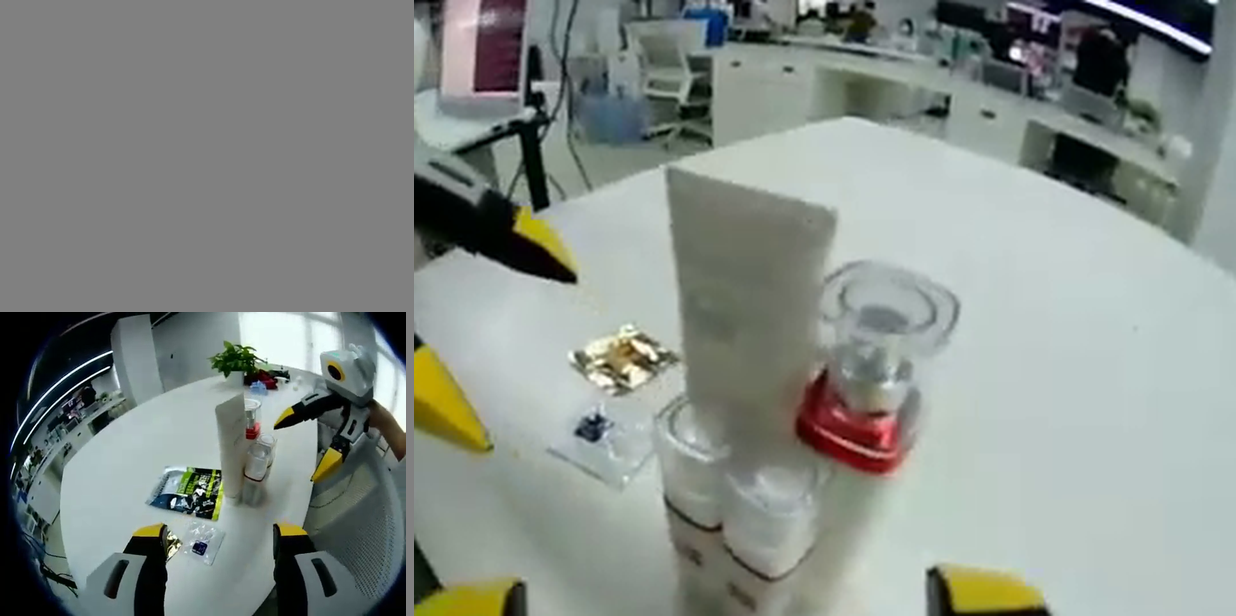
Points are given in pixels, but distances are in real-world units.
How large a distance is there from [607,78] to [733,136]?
128.8 centimetres

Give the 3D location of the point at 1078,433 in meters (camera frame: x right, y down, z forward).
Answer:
(0.205, 0.090, 0.334)

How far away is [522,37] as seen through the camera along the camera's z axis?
452mm

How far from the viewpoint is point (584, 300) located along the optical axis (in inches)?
15.55

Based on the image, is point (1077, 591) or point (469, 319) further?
point (469, 319)

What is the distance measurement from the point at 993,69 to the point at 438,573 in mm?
4130

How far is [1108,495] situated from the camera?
286mm

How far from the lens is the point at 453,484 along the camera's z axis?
0.720 feet

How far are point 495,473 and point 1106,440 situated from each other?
0.445m

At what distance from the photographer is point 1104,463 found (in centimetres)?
31.2

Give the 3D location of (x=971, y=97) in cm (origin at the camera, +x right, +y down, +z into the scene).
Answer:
(73.9, -101.3, 210.3)

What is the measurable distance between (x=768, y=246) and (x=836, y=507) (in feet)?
0.295

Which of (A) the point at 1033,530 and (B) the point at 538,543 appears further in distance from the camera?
(A) the point at 1033,530

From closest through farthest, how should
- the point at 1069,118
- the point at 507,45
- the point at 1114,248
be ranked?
the point at 507,45, the point at 1114,248, the point at 1069,118

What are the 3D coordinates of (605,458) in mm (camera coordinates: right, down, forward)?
(-131, 91, 259)

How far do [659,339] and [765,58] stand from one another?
2.795 m

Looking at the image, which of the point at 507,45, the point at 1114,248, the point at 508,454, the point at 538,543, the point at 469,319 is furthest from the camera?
the point at 1114,248

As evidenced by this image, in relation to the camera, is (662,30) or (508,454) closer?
(508,454)

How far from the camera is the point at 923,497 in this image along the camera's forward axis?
0.272m

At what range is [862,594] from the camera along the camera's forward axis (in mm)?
216

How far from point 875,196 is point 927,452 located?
456 mm

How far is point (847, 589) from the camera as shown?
8.54 inches

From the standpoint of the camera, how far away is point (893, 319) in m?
0.129
